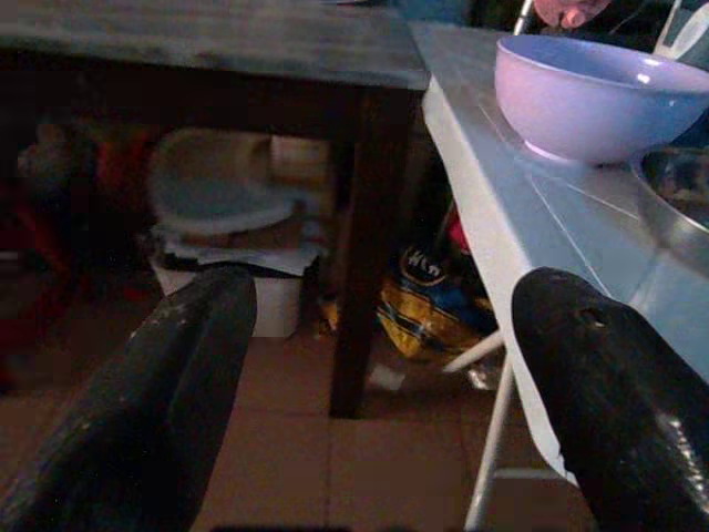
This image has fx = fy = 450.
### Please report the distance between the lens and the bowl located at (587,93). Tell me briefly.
It's 10.2 inches away.

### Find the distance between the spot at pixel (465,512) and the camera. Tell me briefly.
Looks like 31.2 inches.

